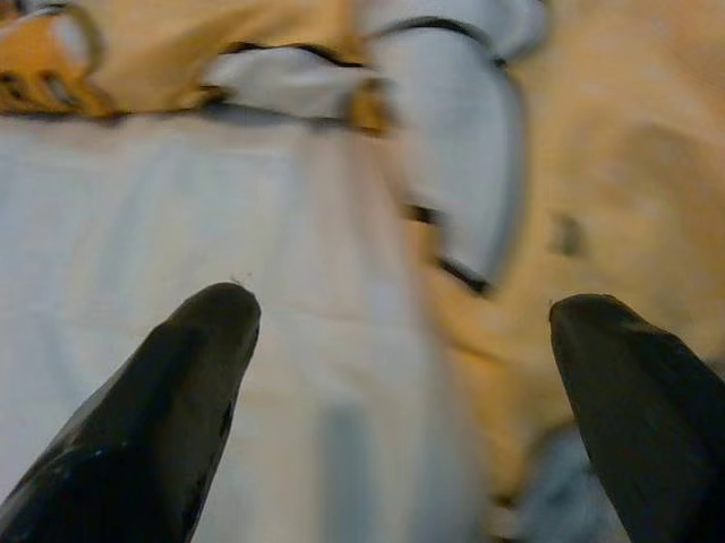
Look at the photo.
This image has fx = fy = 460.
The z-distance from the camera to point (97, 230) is 23.2 cm.
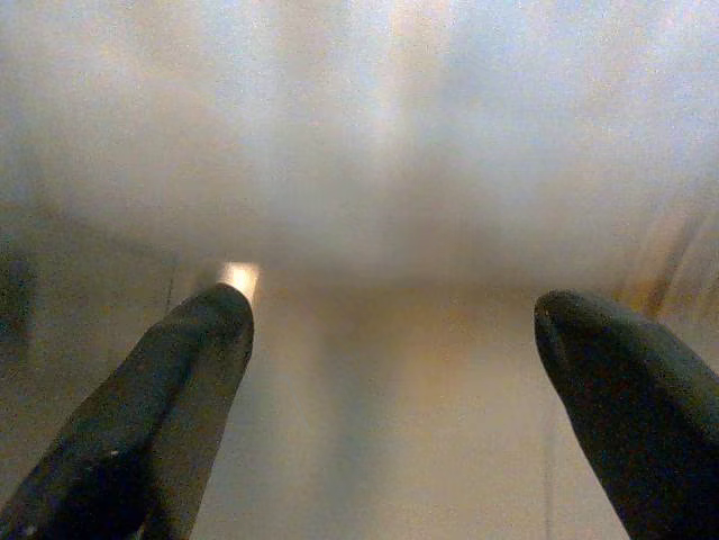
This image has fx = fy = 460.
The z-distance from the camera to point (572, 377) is 8.5 cm.
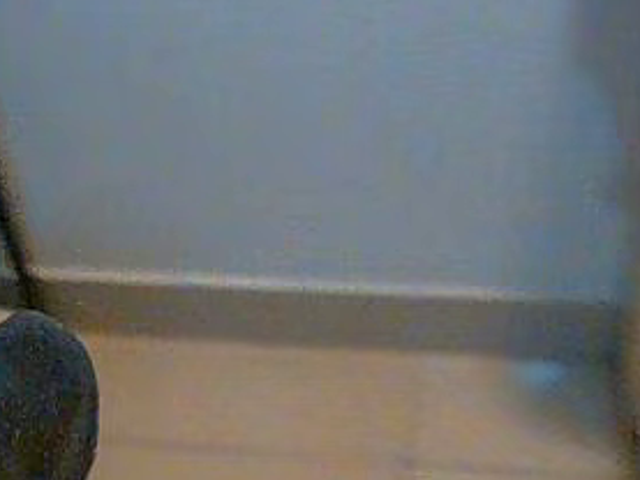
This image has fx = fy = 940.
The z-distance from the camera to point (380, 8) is 89.6 cm.
